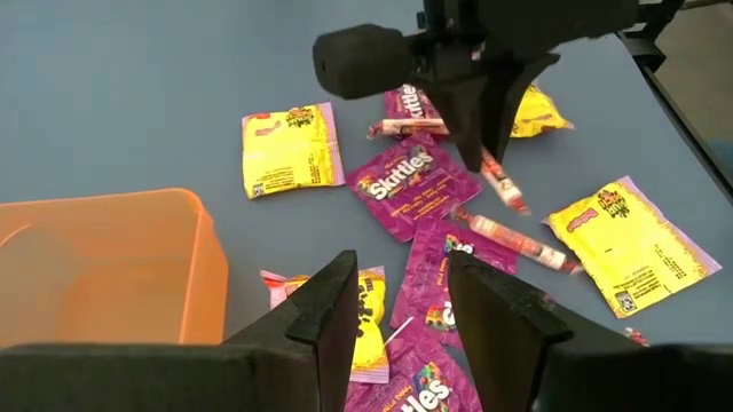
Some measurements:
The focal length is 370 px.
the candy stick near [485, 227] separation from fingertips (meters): 0.166
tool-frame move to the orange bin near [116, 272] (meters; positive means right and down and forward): -0.183, 0.071, 0.124
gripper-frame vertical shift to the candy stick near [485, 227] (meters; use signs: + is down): 0.045
